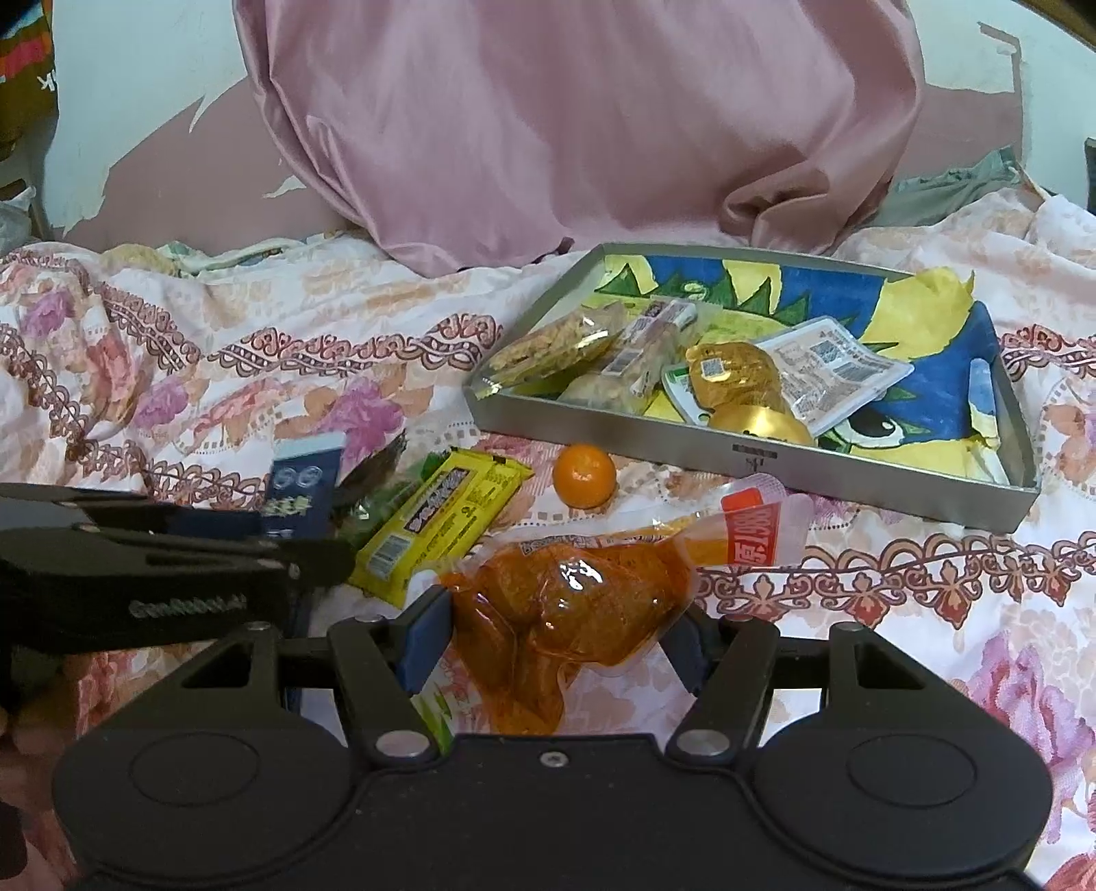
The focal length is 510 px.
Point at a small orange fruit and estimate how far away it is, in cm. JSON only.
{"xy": [585, 475], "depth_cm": 26.5}
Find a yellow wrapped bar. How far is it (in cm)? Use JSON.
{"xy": [446, 521], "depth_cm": 26.3}
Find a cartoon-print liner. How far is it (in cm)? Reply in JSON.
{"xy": [938, 380], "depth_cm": 28.6}
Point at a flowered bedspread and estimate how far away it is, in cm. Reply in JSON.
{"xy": [288, 330], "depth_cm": 44.9}
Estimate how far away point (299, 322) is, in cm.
45.4
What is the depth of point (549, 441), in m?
0.311
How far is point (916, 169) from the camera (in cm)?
52.7
